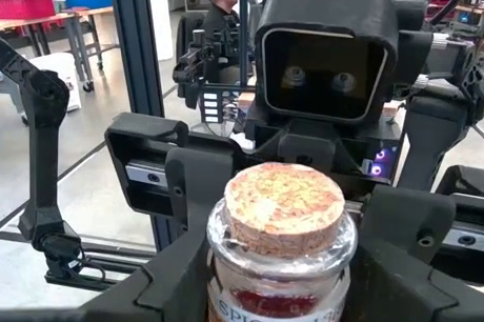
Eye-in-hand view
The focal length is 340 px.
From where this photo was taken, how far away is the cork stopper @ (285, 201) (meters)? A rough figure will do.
The depth of the cork stopper @ (285, 201) is 0.08 meters.
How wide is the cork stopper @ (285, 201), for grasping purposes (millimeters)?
The cork stopper @ (285, 201) is roughly 28 millimeters across.
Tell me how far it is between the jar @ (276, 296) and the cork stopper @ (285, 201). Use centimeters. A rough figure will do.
A straight line from the jar @ (276, 296) to the cork stopper @ (285, 201) would be 2 centimeters long.
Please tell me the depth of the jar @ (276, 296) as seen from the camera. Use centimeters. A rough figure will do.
The camera sees the jar @ (276, 296) at a depth of 8 centimeters.
